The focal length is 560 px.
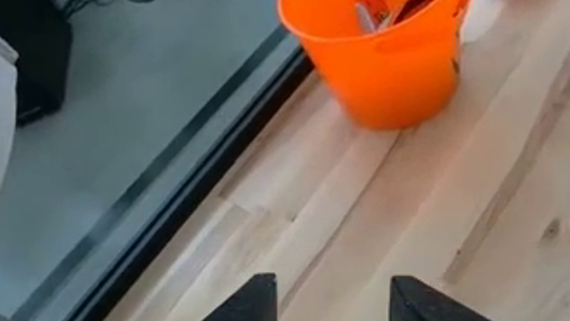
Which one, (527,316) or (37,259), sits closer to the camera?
(527,316)

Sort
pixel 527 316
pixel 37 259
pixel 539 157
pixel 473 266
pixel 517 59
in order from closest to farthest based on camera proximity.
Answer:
pixel 527 316 < pixel 473 266 < pixel 539 157 < pixel 517 59 < pixel 37 259

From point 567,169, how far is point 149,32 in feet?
7.52

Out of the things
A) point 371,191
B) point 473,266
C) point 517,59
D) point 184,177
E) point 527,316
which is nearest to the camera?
point 527,316

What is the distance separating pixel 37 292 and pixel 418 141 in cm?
166.0

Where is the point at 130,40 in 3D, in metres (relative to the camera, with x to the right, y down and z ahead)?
(-0.674, -0.519, 2.492)

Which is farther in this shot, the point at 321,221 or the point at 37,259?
the point at 37,259

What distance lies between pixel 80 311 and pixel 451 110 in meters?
0.36

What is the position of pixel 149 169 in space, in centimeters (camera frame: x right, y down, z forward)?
(-46.6, 3.2, 194.0)

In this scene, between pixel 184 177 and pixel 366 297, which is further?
pixel 184 177

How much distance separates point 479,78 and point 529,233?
158 mm

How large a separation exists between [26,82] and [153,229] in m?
1.97

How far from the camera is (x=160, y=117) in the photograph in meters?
2.09

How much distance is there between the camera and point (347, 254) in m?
0.42

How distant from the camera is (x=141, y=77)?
2292mm

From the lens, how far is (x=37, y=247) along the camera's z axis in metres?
1.91

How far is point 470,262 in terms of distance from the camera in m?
0.39

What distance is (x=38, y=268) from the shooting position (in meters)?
1.85

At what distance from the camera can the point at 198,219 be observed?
0.51 meters

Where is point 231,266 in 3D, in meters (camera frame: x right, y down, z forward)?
(-0.044, 0.088, 0.459)

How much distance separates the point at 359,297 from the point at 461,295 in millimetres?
71

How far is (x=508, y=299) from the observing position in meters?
0.36

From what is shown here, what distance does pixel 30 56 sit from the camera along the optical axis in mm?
2254
